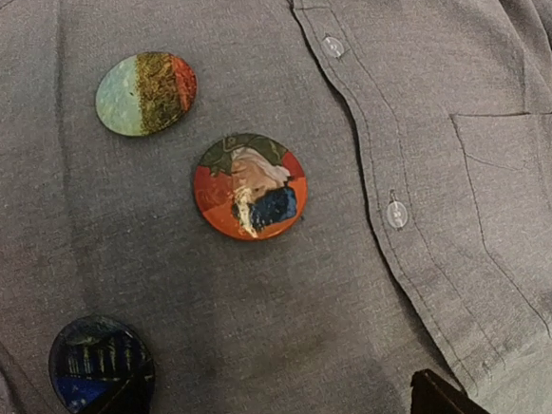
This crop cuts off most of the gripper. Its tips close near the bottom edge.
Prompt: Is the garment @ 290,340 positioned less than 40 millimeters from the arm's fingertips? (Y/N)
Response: Y

